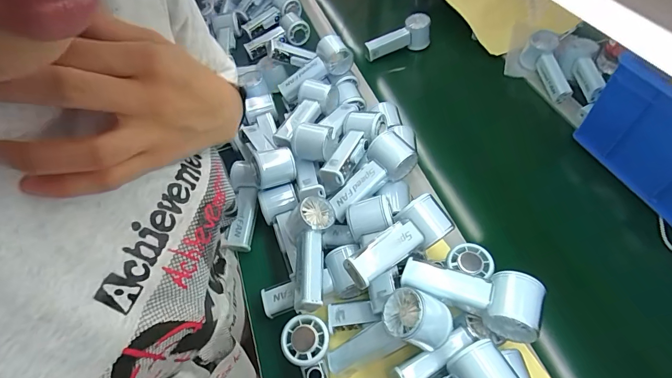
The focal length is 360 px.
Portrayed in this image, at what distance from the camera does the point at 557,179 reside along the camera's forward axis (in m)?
0.698

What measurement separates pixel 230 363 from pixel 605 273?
0.631m

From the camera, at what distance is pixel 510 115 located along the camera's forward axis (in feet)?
2.571

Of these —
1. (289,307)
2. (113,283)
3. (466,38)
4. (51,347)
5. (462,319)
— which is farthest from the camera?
(466,38)

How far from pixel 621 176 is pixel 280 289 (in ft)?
1.832

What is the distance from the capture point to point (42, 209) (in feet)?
0.574

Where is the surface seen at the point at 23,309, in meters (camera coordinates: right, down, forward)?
(-0.134, 0.052, 0.155)

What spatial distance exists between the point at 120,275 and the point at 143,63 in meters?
0.114

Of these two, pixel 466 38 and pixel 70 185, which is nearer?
pixel 70 185

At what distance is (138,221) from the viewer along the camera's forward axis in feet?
0.698

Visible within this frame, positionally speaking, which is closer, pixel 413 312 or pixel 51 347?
pixel 51 347

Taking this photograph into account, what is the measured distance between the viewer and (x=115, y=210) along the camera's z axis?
20.4 cm

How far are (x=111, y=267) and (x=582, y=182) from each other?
0.721m

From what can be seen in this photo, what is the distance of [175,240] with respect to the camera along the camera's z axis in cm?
22.8

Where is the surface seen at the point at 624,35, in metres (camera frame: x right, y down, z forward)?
(0.163, -0.086, 0.205)

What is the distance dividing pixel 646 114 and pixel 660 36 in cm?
40.3

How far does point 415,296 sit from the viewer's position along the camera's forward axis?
39.7cm

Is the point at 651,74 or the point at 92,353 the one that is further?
the point at 651,74

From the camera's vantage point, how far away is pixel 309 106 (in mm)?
626

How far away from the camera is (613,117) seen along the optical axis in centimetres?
55.4

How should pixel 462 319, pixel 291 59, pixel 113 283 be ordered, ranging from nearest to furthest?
pixel 113 283
pixel 462 319
pixel 291 59

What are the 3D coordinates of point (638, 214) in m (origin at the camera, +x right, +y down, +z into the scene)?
(0.470, 0.039, 0.567)

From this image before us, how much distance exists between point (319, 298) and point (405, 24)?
0.621 m
